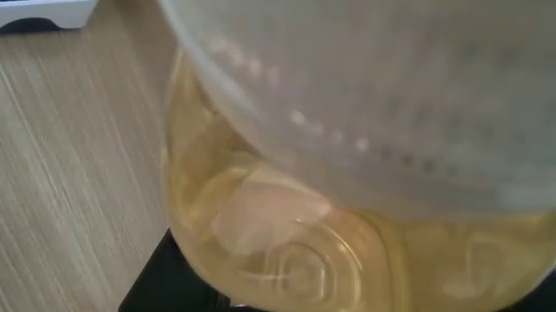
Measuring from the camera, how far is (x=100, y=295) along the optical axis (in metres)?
0.342

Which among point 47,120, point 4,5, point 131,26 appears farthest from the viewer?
point 131,26

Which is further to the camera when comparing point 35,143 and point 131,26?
point 131,26

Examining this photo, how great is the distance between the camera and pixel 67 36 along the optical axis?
0.369 m

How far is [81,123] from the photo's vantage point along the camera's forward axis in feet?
1.184

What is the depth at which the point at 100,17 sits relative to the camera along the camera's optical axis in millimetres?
397

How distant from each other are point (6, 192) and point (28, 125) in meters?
0.065

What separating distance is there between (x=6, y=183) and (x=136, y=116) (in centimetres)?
14.1

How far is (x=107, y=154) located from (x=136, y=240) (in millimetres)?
100

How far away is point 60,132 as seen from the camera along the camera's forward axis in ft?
1.135

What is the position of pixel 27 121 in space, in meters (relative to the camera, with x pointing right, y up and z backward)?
(-0.238, 0.032, -0.328)

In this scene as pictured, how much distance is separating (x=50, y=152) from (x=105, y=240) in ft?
0.338

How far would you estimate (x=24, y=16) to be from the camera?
297 millimetres

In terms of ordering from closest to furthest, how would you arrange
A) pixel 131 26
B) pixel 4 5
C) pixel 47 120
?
pixel 4 5
pixel 47 120
pixel 131 26

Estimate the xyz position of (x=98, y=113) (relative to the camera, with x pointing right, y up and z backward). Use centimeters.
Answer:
(-19.6, 4.6, -37.5)

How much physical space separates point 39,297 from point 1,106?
17.8 centimetres

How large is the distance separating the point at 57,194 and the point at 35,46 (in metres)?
0.150

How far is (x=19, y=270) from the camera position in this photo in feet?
0.992

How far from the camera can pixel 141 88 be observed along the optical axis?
0.416m

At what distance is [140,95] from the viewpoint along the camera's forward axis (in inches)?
16.27

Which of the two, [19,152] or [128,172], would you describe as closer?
[19,152]

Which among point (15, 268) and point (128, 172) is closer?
point (15, 268)

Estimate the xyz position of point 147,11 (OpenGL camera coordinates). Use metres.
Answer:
(-0.168, 0.186, -0.442)
